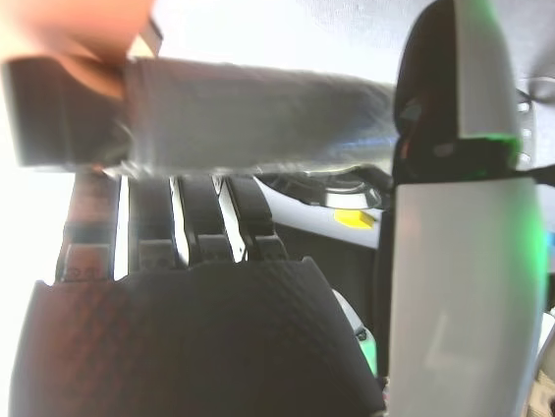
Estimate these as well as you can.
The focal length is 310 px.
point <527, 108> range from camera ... 181 millimetres
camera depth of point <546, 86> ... 167 millimetres
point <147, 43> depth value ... 217 millimetres
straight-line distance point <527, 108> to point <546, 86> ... 16 millimetres
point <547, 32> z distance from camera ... 140 millimetres
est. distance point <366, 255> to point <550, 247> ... 456 millimetres
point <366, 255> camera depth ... 805 millimetres
